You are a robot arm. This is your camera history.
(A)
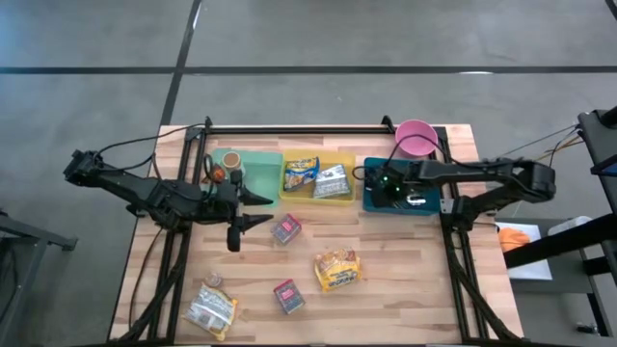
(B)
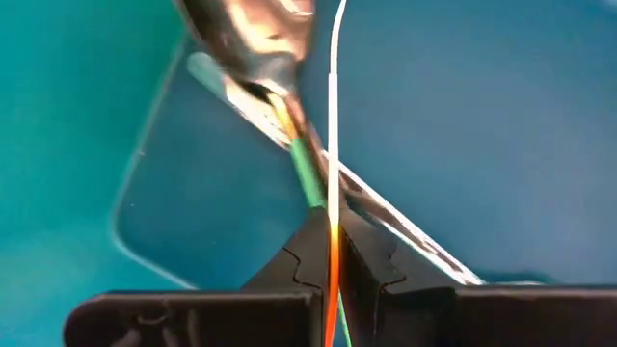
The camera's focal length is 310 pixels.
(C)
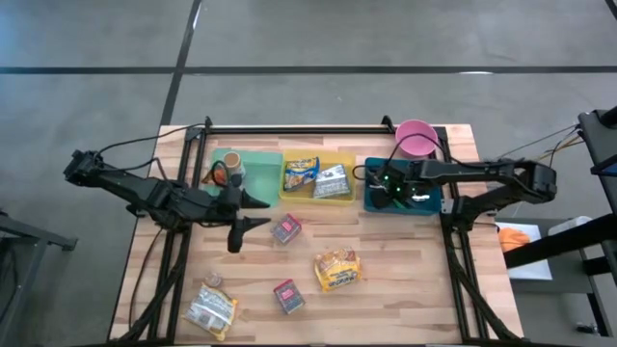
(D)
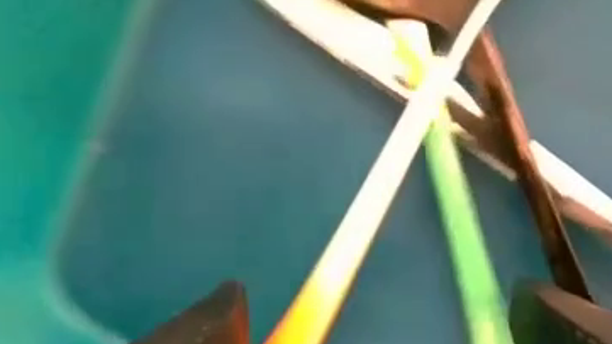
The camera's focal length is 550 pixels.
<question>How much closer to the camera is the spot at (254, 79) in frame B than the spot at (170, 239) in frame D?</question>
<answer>2.7 centimeters.</answer>
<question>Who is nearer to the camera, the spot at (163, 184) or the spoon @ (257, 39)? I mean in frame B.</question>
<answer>The spoon @ (257, 39).</answer>
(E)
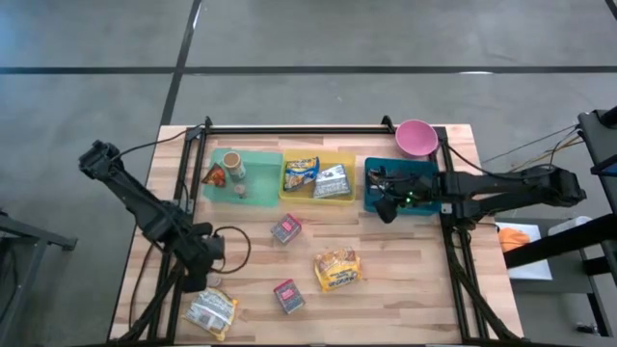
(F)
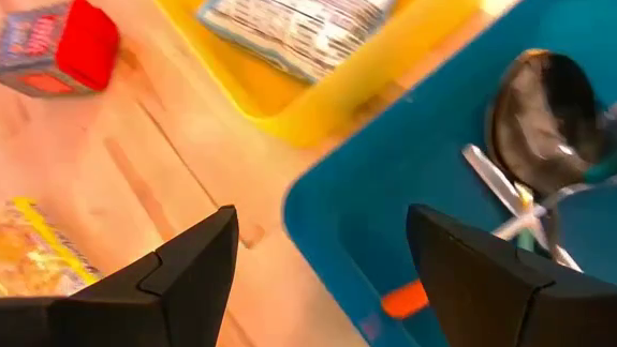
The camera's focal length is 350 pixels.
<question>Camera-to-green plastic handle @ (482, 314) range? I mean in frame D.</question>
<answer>11.2 centimeters.</answer>
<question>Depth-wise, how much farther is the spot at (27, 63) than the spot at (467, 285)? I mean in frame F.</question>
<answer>17.7 centimeters.</answer>
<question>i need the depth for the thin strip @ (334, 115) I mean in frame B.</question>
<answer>11.4 centimeters.</answer>
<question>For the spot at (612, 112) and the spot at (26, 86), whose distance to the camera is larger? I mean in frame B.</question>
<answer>The spot at (612, 112).</answer>
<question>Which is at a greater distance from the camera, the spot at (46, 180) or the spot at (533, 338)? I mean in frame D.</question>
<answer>The spot at (46, 180).</answer>
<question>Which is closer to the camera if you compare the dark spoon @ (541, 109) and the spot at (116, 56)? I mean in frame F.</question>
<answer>The dark spoon @ (541, 109).</answer>
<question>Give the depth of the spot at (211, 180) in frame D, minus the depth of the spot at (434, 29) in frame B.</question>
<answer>2.1 centimeters.</answer>
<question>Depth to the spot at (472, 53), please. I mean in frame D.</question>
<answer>10.8 centimeters.</answer>
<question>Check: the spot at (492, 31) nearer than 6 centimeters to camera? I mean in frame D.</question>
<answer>No.</answer>
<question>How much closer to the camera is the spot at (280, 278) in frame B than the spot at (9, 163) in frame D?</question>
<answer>5.3 centimeters.</answer>
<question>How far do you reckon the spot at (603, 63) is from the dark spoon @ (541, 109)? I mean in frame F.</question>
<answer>4.8 centimeters.</answer>
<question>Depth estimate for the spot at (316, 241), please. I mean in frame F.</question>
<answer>18.2 centimeters.</answer>
